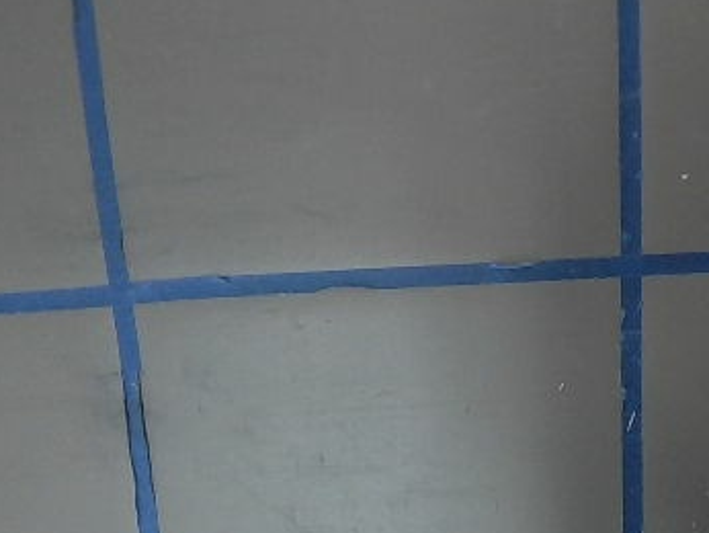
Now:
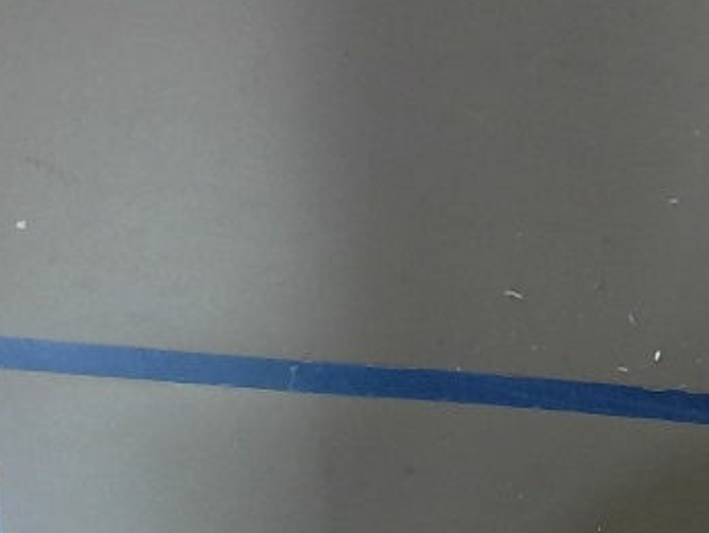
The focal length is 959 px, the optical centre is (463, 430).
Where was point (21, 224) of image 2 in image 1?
[683, 177]
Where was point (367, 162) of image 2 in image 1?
out of view
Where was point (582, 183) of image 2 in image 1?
out of view
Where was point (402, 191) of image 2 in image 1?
out of view
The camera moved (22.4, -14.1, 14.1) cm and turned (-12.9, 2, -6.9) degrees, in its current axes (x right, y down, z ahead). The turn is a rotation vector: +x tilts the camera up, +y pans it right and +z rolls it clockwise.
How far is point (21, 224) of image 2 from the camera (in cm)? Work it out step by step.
Match in image 1: (683, 177)
Lens distortion: small
Without the rotation = (683, 177) rotated by (12.9, -2, 6.9) degrees = (710, -39)
Shift in x = 710 - 21 = 689 px
Pixels from centre = 710 - 463 = 247 px
Depth = (focal length × move right - pixels from centre × move ahead) / shift = (959 × 22.4 - 247 × 14.1) / 689 = (21481.6 - 3482.7) / 689 = 17998.9 / 689 = 26.1 cm
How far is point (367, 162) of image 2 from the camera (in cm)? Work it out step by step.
Match in image 1: out of view, so can't triangulate
Estimated depth ≈ 25.0 cm
